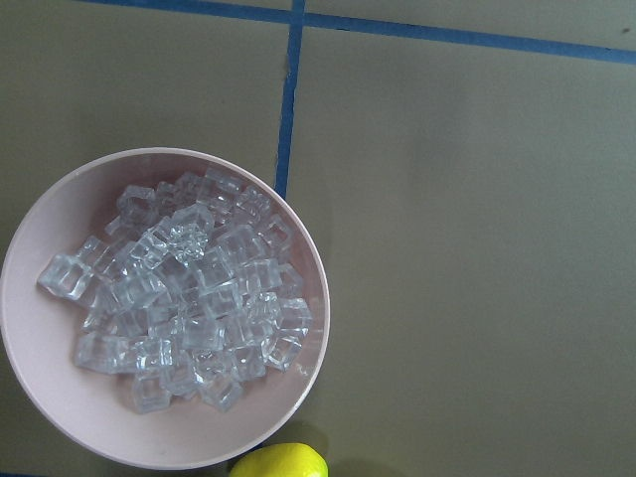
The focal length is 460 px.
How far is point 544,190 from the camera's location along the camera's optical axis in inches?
14.75

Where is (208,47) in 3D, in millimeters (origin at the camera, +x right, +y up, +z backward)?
(-87, 148, -359)

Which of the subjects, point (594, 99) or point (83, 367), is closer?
point (83, 367)

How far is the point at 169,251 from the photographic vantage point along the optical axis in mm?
312

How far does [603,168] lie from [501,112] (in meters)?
0.097

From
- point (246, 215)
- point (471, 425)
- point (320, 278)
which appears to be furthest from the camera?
point (471, 425)

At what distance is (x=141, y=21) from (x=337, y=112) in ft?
0.548

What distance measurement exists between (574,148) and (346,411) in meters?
0.287

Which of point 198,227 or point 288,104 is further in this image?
point 288,104

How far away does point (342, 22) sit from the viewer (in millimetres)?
359

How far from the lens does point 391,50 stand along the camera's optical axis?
1.186 feet

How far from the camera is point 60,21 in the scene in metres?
0.354

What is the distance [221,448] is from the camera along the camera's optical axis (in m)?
0.300

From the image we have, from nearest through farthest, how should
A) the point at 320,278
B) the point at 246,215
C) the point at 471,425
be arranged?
the point at 320,278 → the point at 246,215 → the point at 471,425

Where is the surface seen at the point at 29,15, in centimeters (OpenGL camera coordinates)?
(-22.4, 17.2, -35.3)

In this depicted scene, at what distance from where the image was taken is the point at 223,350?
328mm

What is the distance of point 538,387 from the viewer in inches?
15.38

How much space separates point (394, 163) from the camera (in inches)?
14.58

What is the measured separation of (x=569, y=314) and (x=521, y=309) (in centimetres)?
4.2

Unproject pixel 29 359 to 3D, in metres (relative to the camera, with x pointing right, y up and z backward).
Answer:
(-0.184, -0.078, -0.291)

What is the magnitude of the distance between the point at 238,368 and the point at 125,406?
8.6 cm

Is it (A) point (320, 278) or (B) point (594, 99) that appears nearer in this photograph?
(A) point (320, 278)

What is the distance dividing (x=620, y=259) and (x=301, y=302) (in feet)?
0.887
